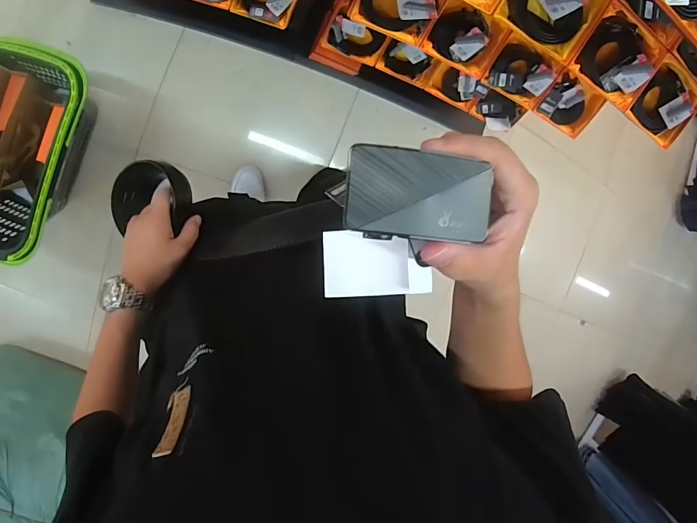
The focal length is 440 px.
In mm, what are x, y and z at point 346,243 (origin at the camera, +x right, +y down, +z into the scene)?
(-1, -12, 295)

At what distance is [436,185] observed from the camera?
194 millimetres

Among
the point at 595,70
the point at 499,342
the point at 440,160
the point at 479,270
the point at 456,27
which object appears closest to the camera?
the point at 440,160

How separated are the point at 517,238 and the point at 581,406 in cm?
237.9

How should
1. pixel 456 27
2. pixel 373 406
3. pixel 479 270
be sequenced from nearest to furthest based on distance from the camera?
pixel 479 270, pixel 373 406, pixel 456 27

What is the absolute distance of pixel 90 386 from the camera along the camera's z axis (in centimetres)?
39.3

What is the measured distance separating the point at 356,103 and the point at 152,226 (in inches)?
44.36

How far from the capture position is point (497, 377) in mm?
370

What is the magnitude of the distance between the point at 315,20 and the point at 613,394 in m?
2.376

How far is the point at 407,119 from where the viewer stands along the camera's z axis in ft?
4.808

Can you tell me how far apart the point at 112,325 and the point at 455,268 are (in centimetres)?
37.5

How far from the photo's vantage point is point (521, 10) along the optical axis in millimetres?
528

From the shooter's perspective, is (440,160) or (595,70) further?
(595,70)

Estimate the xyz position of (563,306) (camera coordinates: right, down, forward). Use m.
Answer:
(1.005, 0.204, 1.858)

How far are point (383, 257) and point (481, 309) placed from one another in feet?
0.287

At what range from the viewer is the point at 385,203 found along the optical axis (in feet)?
0.640

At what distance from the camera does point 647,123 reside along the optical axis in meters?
0.637

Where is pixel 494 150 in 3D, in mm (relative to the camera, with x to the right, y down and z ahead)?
(74, -55, 205)

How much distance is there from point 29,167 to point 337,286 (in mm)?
1042

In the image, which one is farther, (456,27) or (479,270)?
(456,27)

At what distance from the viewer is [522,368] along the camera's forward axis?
384 mm

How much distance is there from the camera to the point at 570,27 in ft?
1.757
